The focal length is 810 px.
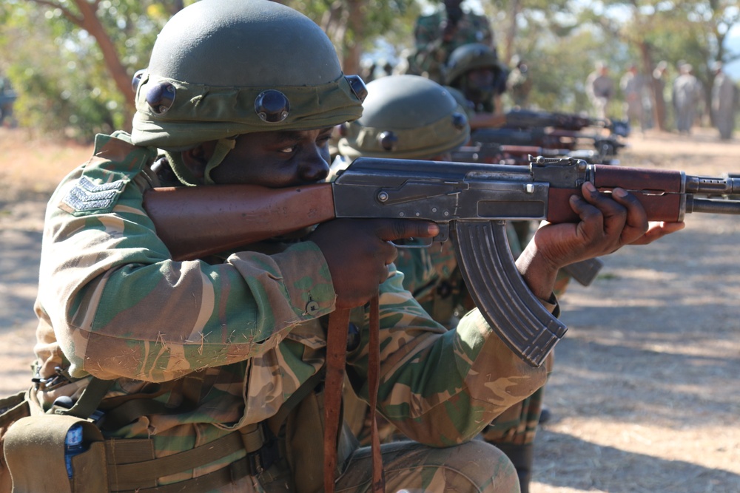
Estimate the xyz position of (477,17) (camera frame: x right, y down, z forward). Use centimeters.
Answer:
(124, -265, 933)

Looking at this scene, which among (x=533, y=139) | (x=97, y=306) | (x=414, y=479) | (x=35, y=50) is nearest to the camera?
(x=97, y=306)

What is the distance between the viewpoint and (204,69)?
214 cm

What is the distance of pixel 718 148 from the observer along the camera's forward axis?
21156 millimetres

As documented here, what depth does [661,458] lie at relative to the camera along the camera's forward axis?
4.01m

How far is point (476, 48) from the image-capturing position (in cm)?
785

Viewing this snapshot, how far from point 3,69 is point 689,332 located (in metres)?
32.2

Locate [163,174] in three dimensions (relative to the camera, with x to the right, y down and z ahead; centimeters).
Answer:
(-61, -21, 238)

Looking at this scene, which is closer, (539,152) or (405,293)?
(405,293)

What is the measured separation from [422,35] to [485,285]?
739 centimetres

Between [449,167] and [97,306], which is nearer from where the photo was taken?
[97,306]

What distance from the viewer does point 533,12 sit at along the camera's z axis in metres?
30.7

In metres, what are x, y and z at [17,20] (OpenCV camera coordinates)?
(-5.25, -3.37, 12.03)

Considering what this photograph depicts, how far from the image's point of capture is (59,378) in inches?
85.6

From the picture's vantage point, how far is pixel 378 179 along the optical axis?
7.27ft

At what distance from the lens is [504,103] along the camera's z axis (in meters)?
25.8

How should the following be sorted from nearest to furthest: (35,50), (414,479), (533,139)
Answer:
(414,479), (533,139), (35,50)

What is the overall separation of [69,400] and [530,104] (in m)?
25.8

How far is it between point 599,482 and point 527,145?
416 centimetres

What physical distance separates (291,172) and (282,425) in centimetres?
75

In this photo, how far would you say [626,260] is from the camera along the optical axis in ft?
30.3

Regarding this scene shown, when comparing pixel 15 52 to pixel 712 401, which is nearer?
pixel 712 401

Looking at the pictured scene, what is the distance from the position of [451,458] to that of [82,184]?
1.22 meters
